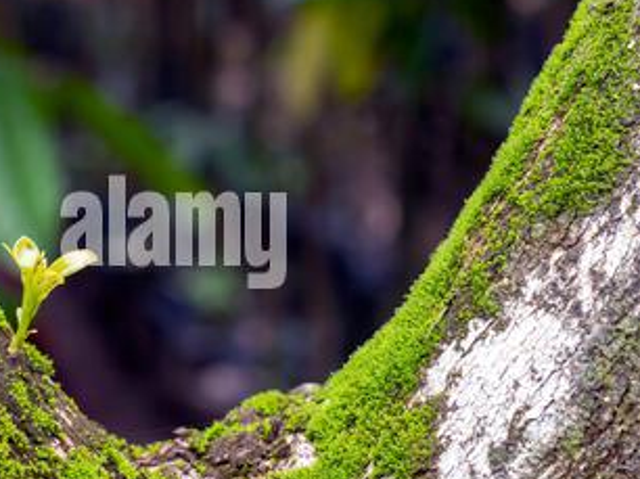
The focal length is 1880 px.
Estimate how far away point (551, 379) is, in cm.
66.7
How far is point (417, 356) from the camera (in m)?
0.71
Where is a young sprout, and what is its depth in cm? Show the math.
Position in the image: (40, 279)
Opposite edges: (11, 352), (67, 252)
Size in the image = √((67 - 11)² + (352 - 252)²) = 115 px
True size ≈ 4.4 cm
Depth = focal length · true size / size in the image = 1880 · 4.4 / 115 = 71.9 cm
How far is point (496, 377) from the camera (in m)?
0.68
